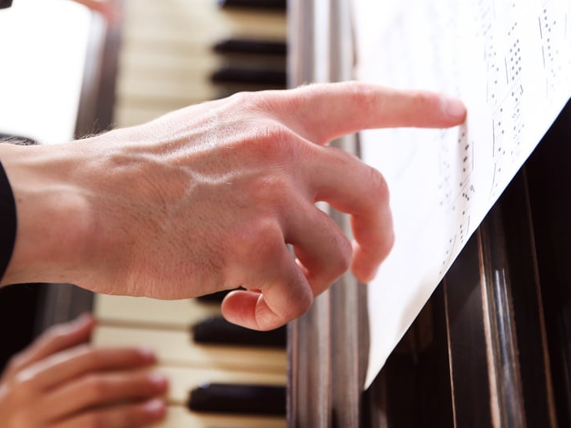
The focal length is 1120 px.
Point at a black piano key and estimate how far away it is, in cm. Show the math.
Pixel: (238, 399)
Endpoints: (188, 398), (285, 400)
Apparent span = √((285 − 188)² + (400 − 398)²) = 97 px
Physical span ≈ 8.0 cm
Depth = focal length × physical span / apparent span = 1120 × 8.0 / 97 = 92.4 cm
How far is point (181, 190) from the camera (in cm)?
65.9
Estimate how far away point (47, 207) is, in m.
0.64
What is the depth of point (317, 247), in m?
0.67
